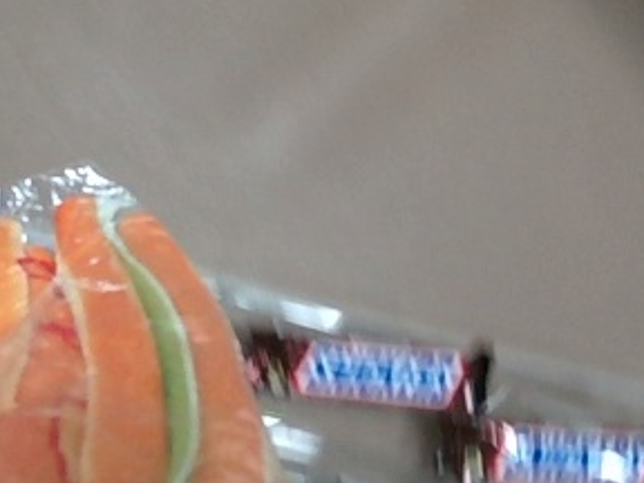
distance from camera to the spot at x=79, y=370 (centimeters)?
12.0 cm
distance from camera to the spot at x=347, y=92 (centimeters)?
54.1 cm
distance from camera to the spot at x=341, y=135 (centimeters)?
53.9 cm
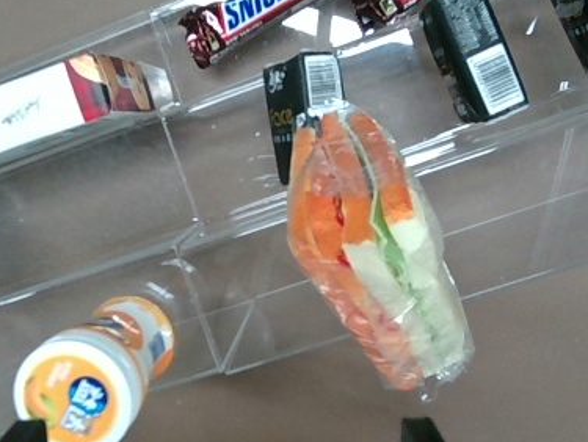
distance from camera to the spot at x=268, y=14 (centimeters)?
41.5 cm
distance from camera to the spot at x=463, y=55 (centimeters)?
31.8 cm
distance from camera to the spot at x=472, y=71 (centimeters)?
31.9 cm
